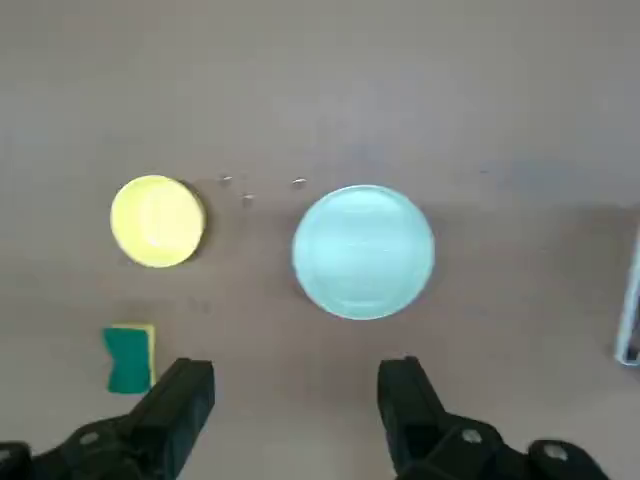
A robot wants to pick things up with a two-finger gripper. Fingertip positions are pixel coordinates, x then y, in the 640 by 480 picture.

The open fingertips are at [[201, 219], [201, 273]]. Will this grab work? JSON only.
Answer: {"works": false, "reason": "finger_hits_object"}

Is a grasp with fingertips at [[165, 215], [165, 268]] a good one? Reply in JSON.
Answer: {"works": true}

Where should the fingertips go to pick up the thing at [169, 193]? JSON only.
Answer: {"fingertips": [[165, 214], [185, 266]]}

